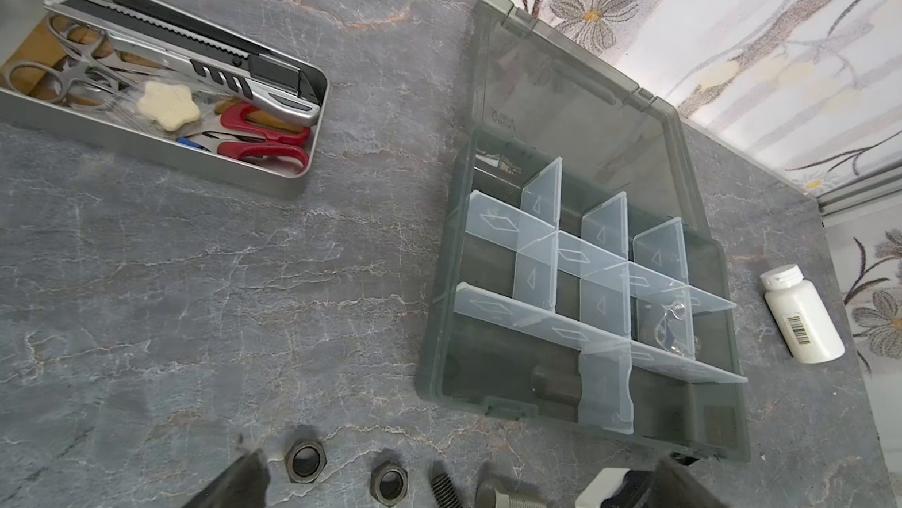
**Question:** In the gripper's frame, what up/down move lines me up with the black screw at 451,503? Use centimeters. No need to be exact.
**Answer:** Down by 15 centimeters

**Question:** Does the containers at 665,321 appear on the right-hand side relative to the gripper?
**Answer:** Yes

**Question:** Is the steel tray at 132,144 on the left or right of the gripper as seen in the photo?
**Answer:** Left

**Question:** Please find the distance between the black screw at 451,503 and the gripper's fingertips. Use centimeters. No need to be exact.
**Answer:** 17 centimeters

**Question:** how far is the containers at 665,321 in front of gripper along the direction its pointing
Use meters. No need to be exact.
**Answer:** 0.22 meters

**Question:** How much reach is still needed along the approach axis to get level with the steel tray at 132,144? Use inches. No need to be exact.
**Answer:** 6 inches

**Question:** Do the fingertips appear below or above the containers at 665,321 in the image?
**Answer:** Below

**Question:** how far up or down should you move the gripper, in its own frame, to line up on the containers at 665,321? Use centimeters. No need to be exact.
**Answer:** Down by 12 centimeters

